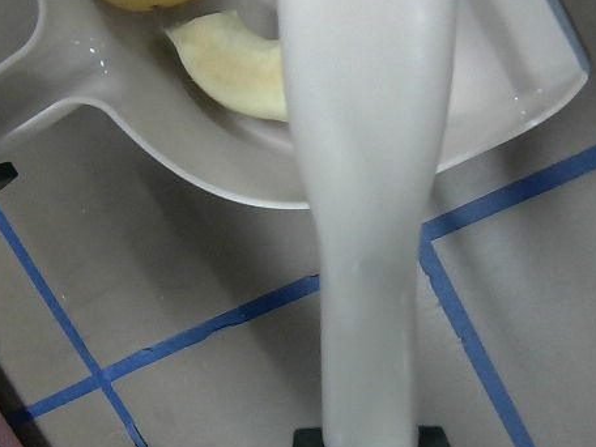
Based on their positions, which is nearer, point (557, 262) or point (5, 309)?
point (557, 262)

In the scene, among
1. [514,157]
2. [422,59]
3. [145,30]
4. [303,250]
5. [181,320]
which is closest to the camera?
[422,59]

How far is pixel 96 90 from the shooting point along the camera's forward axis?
27.5 centimetres

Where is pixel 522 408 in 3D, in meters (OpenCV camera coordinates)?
(0.115, 0.095, 0.303)

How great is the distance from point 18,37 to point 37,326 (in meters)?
0.186

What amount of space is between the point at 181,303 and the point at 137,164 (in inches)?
3.37

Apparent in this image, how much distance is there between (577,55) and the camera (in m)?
0.251

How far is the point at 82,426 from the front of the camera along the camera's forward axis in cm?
42.7

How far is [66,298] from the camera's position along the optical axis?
39.7cm

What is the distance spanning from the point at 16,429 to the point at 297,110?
0.424 meters

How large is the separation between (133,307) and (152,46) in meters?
0.162

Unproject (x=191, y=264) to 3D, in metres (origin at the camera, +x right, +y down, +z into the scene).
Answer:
(-0.061, 0.024, 0.353)

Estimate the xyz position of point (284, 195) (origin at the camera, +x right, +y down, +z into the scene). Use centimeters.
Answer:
(-0.6, -1.2, 26.6)

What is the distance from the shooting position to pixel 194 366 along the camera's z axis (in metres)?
0.374

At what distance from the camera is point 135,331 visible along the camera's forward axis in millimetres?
383

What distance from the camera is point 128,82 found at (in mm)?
284

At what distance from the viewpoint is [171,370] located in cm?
38.1

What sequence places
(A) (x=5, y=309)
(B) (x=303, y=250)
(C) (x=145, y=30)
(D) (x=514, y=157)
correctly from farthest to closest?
1. (A) (x=5, y=309)
2. (B) (x=303, y=250)
3. (C) (x=145, y=30)
4. (D) (x=514, y=157)

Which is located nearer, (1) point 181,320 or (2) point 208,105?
(2) point 208,105

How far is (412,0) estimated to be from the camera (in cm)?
12.1

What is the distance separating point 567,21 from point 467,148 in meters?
0.064

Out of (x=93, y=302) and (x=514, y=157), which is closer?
(x=514, y=157)
